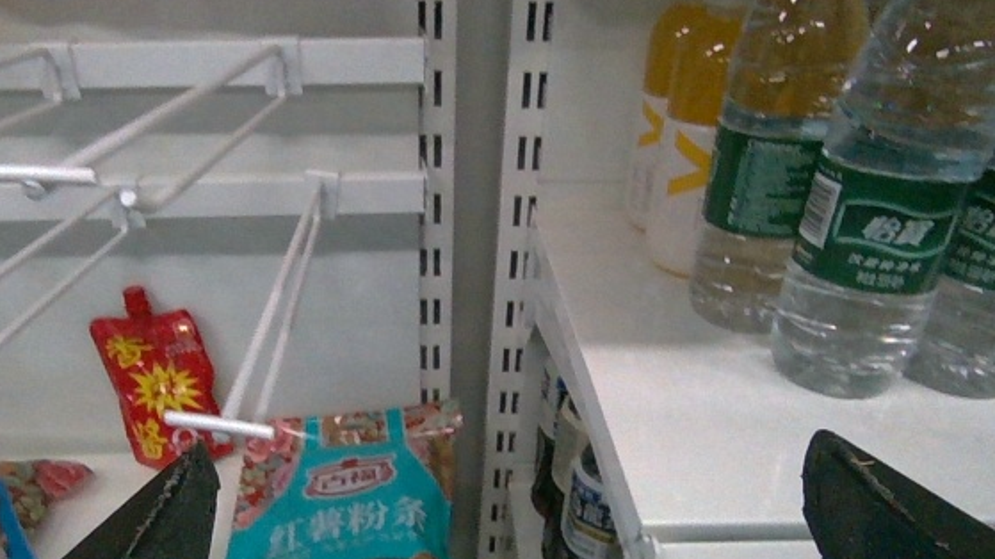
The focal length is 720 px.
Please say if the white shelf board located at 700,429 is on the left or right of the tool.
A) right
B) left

A

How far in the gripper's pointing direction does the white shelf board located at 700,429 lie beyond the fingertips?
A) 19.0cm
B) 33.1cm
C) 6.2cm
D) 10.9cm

A

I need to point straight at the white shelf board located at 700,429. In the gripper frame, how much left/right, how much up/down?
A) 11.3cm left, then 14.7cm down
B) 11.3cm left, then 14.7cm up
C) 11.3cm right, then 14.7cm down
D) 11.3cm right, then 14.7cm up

C

